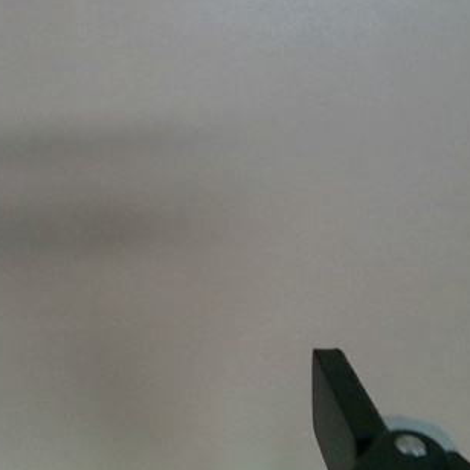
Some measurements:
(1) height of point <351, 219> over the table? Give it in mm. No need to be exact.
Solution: 0 mm
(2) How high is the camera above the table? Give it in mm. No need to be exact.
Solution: 594 mm
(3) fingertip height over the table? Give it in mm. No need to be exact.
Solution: 445 mm
